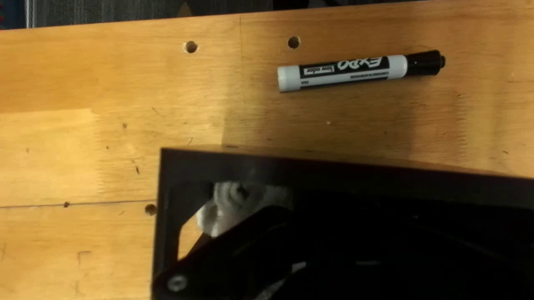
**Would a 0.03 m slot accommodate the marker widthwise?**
yep

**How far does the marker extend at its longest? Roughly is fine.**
0.12 m

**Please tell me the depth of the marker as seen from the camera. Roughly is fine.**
0.21 m

